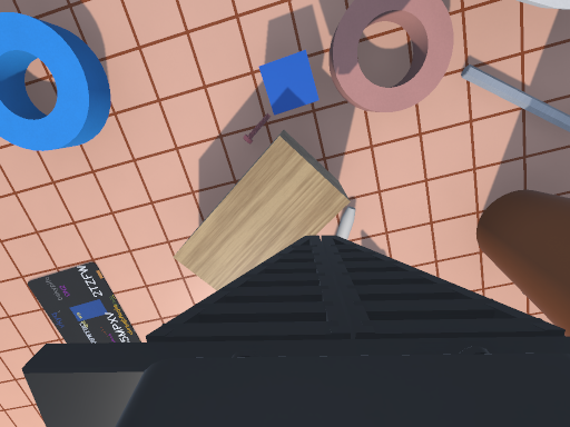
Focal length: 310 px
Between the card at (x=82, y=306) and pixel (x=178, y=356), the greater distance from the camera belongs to the card at (x=82, y=306).
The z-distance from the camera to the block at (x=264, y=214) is 145 millimetres.
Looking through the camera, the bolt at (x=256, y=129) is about 170 millimetres away.
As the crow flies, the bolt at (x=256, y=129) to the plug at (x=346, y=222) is 74 millimetres.
